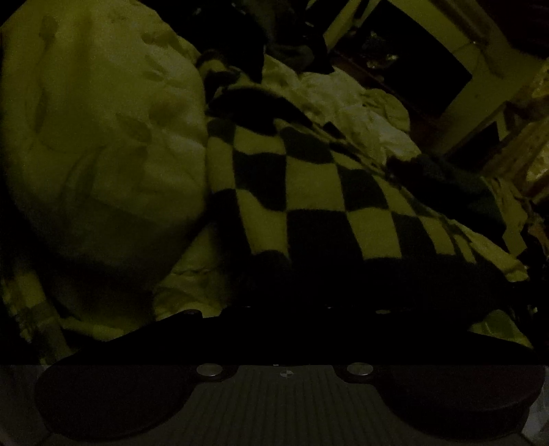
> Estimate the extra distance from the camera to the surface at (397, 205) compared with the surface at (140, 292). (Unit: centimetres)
5.2 centimetres.
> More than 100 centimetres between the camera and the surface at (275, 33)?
No.
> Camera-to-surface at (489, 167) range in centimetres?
157.9 centimetres.
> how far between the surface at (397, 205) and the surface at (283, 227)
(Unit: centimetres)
10.4 centimetres.
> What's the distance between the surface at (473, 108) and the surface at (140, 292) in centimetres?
281.2 centimetres.
